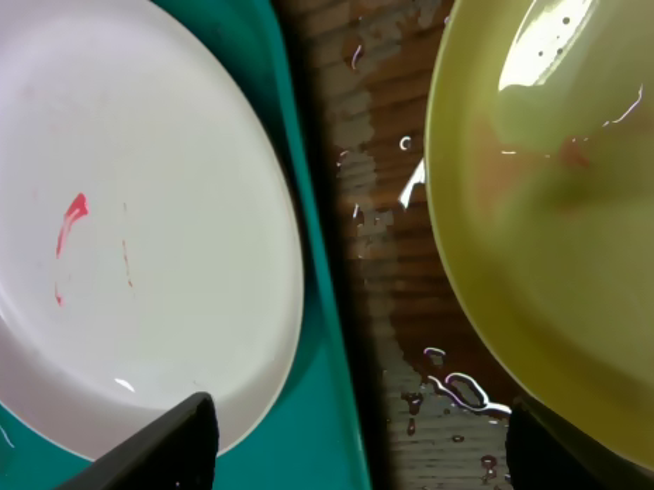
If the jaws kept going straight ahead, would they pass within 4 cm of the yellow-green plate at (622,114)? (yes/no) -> No
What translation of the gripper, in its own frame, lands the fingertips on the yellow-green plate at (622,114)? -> Right by 7.3 cm, up by 5.3 cm and forward by 6.1 cm
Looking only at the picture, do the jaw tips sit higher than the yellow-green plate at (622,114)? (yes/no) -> No
